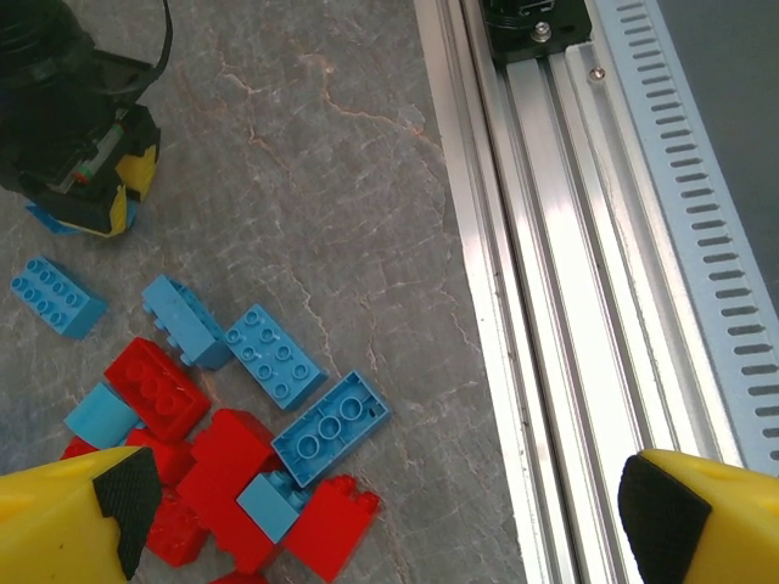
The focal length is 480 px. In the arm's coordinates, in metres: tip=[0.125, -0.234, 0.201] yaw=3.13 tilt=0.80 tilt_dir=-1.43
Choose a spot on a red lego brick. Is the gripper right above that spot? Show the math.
Red lego brick: at (144, 376)
Spot straight below the gripper: (446, 462)
Error right in the picture: about -0.186 m
Error up in the picture: about 0.052 m
Picture right, in the arm's axes = (cos(yaw), sin(yaw)) = (cos(3.13), sin(3.13)) = (-1.000, 0.012)
Picture up, in the arm's axes = (-sin(yaw), cos(yaw)) = (-0.012, -1.000)
Move = error right * picture right + error up * picture up = -0.186 * (-1.000, 0.012) + 0.052 * (-0.012, -1.000) = (0.185, -0.054) m
Goal = tip + move = (0.125, -0.234) + (0.185, -0.054) = (0.310, -0.288) m
Length of the move = sqrt(0.185^2 + (-0.054)^2) = 0.193 m
Lined up (within 0.02 m)? 0.193 >= 0.02, so no
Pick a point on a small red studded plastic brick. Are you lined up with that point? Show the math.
Small red studded plastic brick: at (174, 459)
Spot straight below the gripper: (446, 462)
Error right in the picture: about -0.154 m
Error up in the picture: about 0.002 m
Picture right, in the arm's axes = (cos(yaw), sin(yaw)) = (cos(3.13), sin(3.13)) = (-1.000, 0.012)
Picture up, in the arm's axes = (-sin(yaw), cos(yaw)) = (-0.012, -1.000)
Move = error right * picture right + error up * picture up = -0.154 * (-1.000, 0.012) + 0.002 * (-0.012, -1.000) = (0.154, -0.004) m
Goal = tip + move = (0.125, -0.234) + (0.154, -0.004) = (0.279, -0.238) m
Length of the move = sqrt(0.154^2 + (-0.004)^2) = 0.154 m
Lined up (within 0.02 m)? 0.154 >= 0.02, so no
